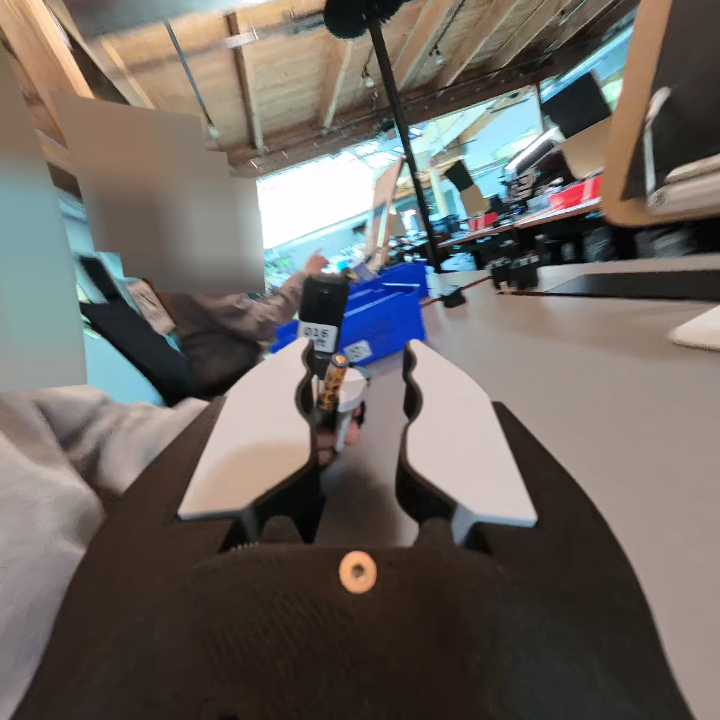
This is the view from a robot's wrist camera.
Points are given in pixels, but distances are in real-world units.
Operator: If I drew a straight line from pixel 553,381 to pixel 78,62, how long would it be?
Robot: It comes to 14.9 feet.
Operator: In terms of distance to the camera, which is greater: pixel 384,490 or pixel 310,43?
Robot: Pixel 310,43, by depth.
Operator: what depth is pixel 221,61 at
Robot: It's roughly 11.5 feet from the lens.
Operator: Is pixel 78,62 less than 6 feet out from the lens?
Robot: no
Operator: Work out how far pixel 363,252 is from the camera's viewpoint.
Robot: About 5.1 feet from the camera.
